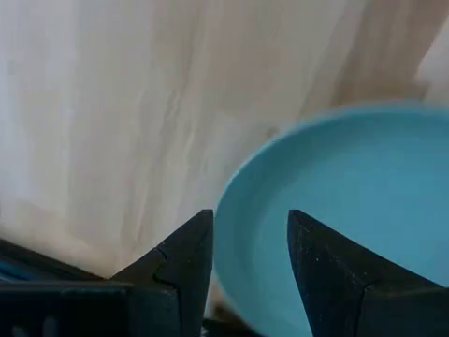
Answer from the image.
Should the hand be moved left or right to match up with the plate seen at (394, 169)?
Right.

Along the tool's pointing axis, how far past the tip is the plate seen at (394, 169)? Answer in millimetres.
~61 millimetres.

